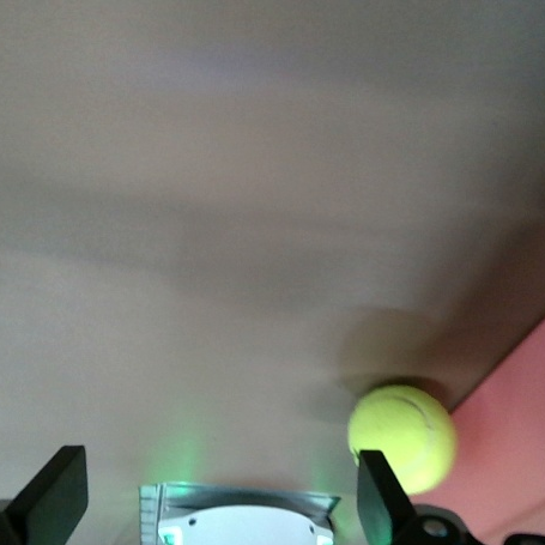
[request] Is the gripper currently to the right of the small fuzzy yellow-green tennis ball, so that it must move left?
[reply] No
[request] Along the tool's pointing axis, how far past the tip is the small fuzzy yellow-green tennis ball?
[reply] About 10.8 centimetres
